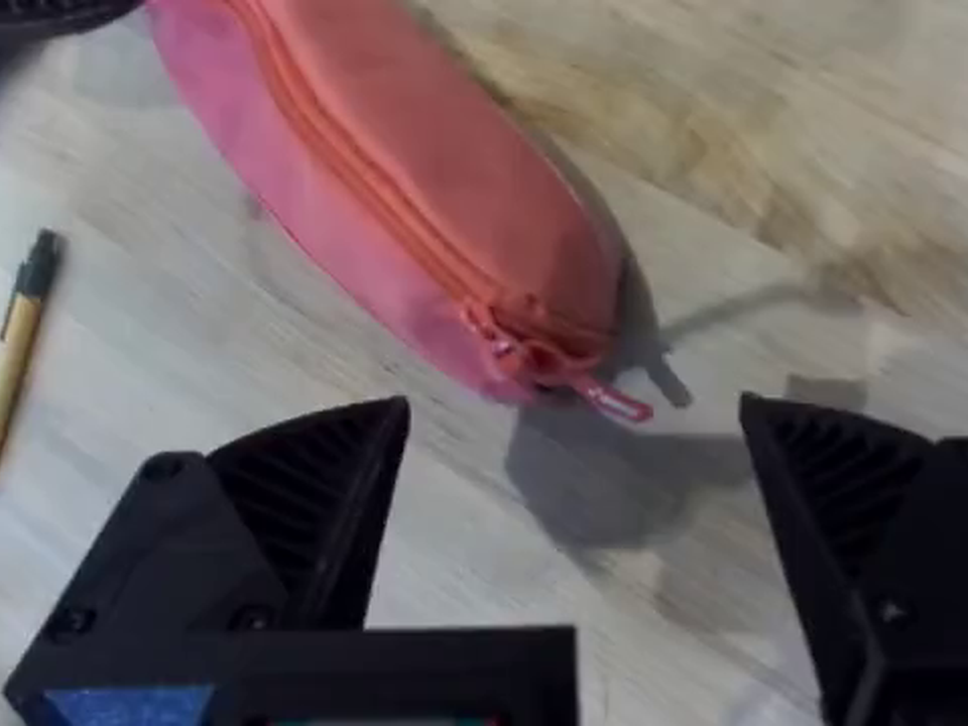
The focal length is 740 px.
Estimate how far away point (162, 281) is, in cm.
34.0
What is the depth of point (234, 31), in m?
0.224
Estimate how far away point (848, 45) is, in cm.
24.4
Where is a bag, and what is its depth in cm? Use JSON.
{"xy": [402, 180], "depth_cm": 20.4}
